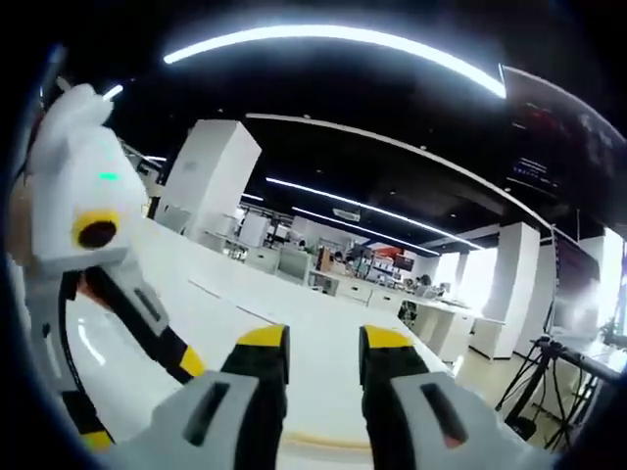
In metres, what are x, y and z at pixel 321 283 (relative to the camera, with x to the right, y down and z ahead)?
(-0.054, 0.572, 2.553)

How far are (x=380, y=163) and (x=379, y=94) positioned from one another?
54.55 inches

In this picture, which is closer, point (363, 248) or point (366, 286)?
point (366, 286)

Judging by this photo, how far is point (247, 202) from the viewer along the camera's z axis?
4728 mm

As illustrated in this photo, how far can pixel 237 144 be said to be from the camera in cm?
297.3

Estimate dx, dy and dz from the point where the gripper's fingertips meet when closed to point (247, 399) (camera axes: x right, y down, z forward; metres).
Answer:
(-0.036, -0.004, -0.081)

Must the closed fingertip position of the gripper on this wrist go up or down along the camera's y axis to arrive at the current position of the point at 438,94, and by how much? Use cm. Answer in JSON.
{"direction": "up", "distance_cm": 160.3}

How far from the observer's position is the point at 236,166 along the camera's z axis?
10.464ft

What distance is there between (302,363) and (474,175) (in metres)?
3.110

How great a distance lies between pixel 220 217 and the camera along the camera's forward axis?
265.1 cm

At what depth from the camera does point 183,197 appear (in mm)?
2640

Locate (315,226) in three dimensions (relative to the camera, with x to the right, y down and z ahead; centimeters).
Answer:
(-22.7, -25.2, 458.7)

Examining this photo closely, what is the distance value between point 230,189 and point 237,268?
2805mm

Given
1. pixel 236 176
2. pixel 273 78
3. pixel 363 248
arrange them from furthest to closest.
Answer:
1. pixel 363 248
2. pixel 236 176
3. pixel 273 78

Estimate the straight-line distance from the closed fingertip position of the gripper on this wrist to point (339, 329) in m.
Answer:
0.481

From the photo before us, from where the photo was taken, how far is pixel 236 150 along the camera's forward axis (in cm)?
301.0

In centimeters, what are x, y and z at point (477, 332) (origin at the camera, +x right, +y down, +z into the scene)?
(282.2, 176.3, 277.8)

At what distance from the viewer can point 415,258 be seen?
14.754 feet

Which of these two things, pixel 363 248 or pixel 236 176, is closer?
pixel 236 176

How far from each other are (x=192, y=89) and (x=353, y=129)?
9.099 ft

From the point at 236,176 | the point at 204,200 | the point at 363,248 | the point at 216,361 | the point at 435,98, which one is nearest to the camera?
the point at 216,361

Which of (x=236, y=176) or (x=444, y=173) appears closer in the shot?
(x=444, y=173)

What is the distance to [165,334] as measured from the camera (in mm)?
105

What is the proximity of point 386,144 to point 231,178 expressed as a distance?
8.421 feet

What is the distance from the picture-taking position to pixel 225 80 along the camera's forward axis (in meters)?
2.045

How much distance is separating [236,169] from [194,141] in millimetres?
1004

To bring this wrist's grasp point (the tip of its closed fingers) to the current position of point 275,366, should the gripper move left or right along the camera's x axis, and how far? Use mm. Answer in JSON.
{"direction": "left", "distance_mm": 31}
